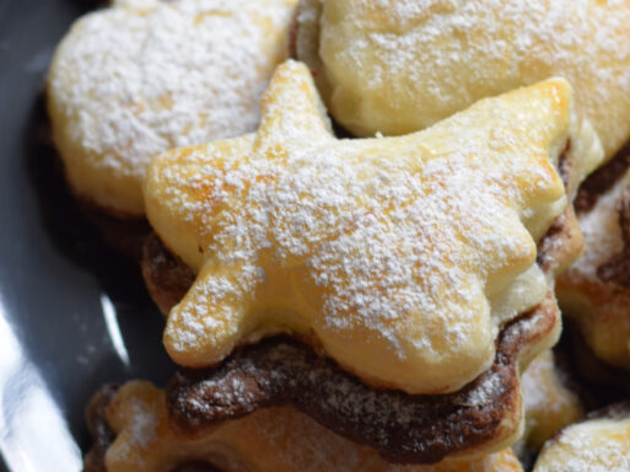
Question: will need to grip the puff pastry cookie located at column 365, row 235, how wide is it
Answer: 0.075 m wide.

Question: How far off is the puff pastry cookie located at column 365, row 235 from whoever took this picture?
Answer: Roughly 0.372 m.

